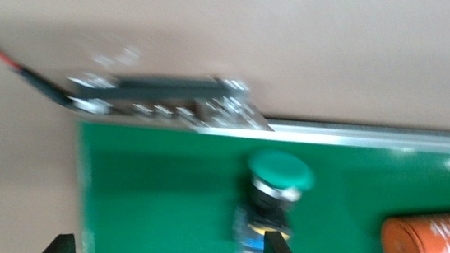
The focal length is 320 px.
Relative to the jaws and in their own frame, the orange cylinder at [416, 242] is 18 cm to the right, 3 cm down and 6 cm forward.
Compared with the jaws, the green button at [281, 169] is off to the right.
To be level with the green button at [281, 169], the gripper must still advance 6 cm.
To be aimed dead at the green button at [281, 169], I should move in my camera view up.
